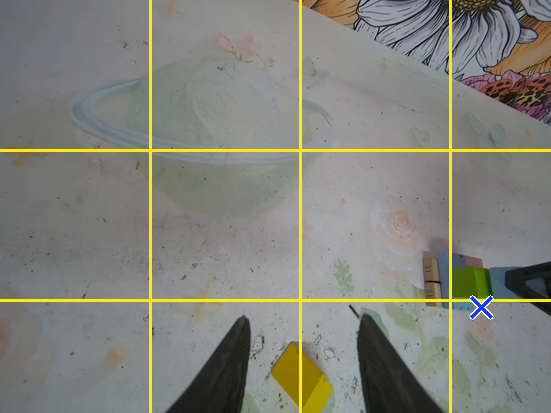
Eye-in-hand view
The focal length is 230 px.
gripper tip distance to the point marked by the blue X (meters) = 0.277
